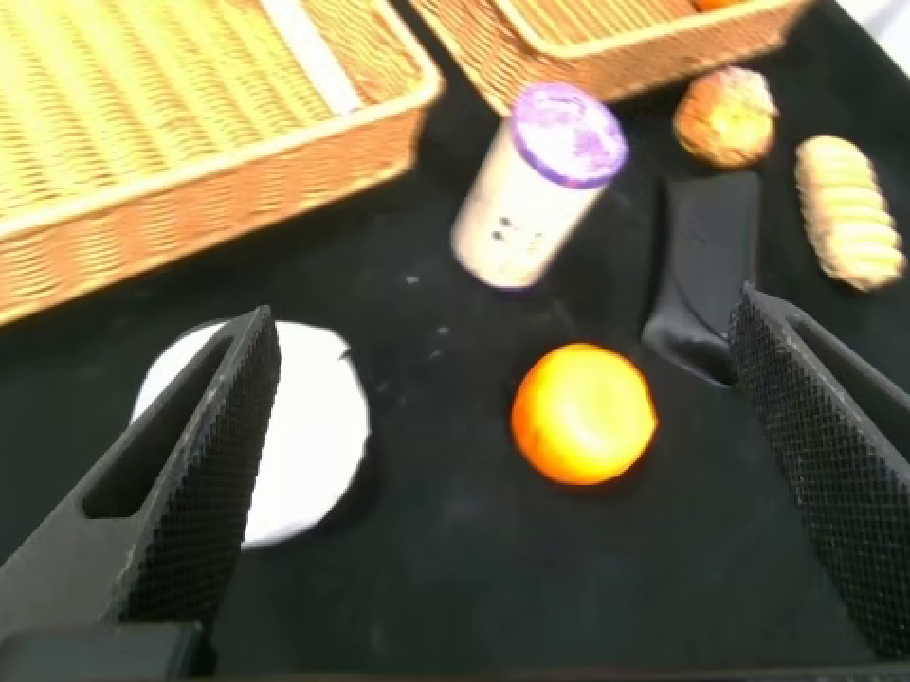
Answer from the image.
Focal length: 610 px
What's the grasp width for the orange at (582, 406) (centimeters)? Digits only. 7.6
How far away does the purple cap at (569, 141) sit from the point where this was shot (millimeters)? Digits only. 303
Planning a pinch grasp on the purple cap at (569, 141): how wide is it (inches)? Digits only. 2.4
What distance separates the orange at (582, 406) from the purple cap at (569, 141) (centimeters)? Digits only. 13.3
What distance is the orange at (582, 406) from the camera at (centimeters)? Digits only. 31.2
